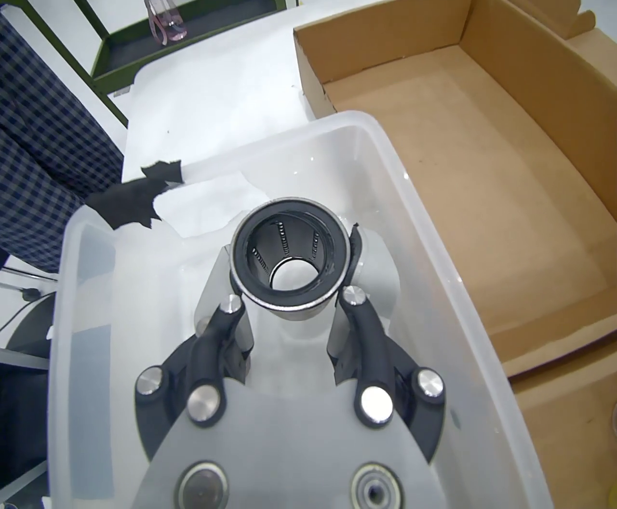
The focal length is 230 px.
* **farther object (the box located at x=482, y=159 | the bin located at x=413, y=195):** box
* **distance camera to the bearing sleeve located at x=290, y=300 (cm):** 9
* **the surface at x=140, y=315 depth estimate (cm):** 20
